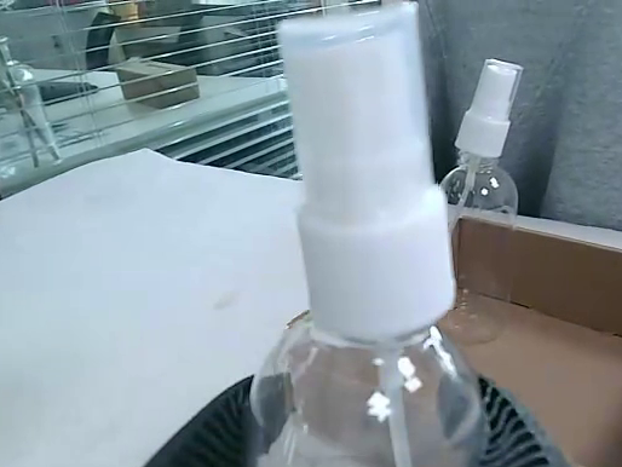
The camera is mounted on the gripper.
Question: How much is the width of the white sprayer cap at 483,132 (millimeters)?
Answer: roughly 18 millimetres

Question: Which of the two, the white sprayer cap at 483,132 or the bottle at 367,432, is further from the camera?
Answer: the white sprayer cap

Question: What's the camera's distance to the box at 609,344 (millimeters)?
Answer: Close to 323 millimetres.

